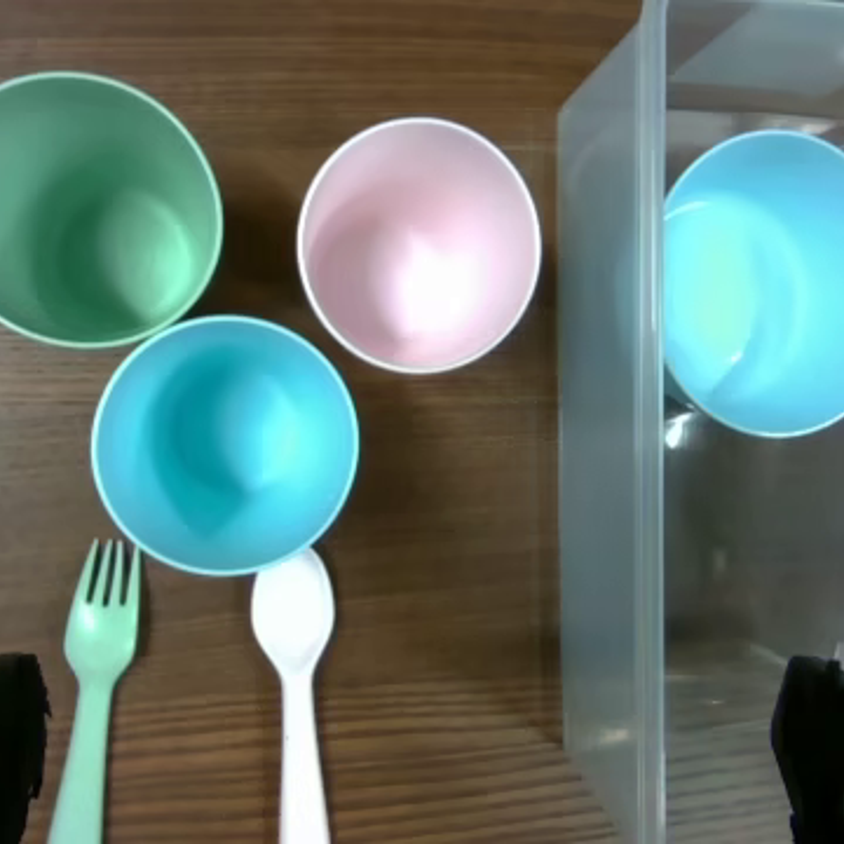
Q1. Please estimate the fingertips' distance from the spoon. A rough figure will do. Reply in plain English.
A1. About 22 centimeters from the spoon.

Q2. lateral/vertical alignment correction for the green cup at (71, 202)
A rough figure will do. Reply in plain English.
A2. 12 centimeters left and 2 centimeters up, then it's aligned.

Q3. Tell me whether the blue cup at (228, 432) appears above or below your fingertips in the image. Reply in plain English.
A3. In the image, the blue cup at (228, 432) is above the fingertips.

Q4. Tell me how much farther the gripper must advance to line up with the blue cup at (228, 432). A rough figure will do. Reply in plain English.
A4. About 20 centimeters along the axis.

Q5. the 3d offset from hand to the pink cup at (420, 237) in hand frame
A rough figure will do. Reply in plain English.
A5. Head 0 centimeters right, 0 centimeters up and 24 centimeters forward.

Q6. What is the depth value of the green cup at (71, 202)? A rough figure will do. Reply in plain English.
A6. 27 centimeters or so.

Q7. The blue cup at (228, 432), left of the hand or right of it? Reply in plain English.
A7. That's left.

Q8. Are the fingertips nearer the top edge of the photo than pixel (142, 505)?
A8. No.

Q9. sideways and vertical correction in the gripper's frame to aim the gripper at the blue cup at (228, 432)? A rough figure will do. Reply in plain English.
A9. To center the blue cup at (228, 432) on the tool axis, the gripper moves 7 centimeters left and 6 centimeters down.

